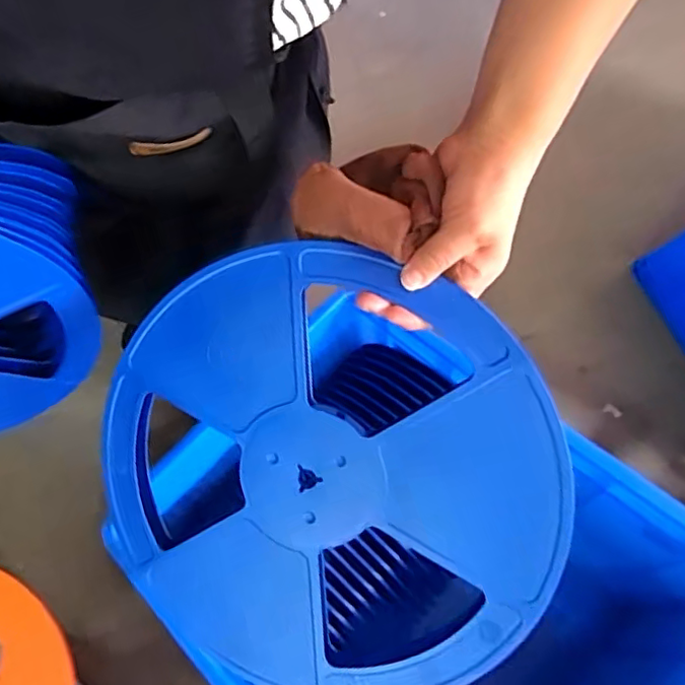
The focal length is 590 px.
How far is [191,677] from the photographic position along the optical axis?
3.534 feet

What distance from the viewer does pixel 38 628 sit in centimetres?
54.4

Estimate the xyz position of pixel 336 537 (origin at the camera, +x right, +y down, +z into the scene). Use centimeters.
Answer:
(-0.8, 13.2, 41.9)

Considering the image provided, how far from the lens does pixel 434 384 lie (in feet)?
2.700

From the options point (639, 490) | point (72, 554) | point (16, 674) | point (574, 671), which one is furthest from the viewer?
point (72, 554)

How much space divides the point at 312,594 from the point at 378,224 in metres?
0.262

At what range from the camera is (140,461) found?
1.473 ft

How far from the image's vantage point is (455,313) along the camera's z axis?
15.79 inches

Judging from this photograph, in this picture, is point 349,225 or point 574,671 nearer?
point 349,225

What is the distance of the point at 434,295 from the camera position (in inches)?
15.80

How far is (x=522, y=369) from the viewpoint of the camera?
39.5cm

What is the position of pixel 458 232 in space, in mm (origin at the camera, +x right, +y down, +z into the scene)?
(67, -69, 379)

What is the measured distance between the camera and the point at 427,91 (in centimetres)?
167.5

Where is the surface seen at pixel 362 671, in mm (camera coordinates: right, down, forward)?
(9, 229, 436)

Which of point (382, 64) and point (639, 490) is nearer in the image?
point (639, 490)

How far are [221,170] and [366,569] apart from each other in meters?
0.535

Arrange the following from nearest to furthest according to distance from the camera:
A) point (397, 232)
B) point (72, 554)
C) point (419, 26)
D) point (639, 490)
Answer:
point (397, 232), point (639, 490), point (72, 554), point (419, 26)

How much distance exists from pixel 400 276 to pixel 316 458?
0.136m

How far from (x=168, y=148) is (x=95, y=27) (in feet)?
0.569

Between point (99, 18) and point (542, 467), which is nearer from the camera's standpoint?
point (99, 18)

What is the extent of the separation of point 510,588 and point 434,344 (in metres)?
0.440

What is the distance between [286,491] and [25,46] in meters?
0.314

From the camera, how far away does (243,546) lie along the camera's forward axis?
43.5cm
